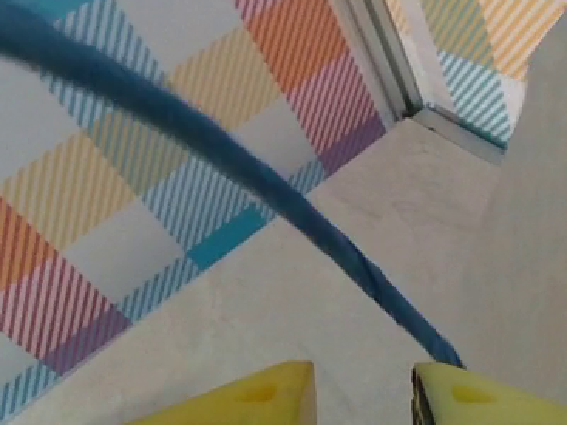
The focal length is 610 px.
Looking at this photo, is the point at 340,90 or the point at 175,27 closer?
the point at 175,27

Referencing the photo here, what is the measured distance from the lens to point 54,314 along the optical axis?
0.629 m

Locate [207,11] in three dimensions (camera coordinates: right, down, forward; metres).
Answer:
(-0.068, -0.182, 0.548)

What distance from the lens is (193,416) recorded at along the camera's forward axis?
0.255 ft

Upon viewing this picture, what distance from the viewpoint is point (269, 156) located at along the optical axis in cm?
64.9

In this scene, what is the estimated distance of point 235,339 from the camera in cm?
52.5

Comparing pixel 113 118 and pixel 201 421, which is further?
pixel 113 118

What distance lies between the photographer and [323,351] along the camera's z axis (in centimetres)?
47.4

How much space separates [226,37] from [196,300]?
0.805 feet

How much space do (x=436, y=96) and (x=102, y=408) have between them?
1.403 ft

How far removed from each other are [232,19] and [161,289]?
293mm

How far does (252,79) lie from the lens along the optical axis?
1.964 feet

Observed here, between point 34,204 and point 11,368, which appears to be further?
point 11,368

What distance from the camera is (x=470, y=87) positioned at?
21.25 inches

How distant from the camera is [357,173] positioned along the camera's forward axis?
600 millimetres

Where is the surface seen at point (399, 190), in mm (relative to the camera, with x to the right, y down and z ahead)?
(108, -20, 558)

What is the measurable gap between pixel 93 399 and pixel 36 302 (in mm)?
120
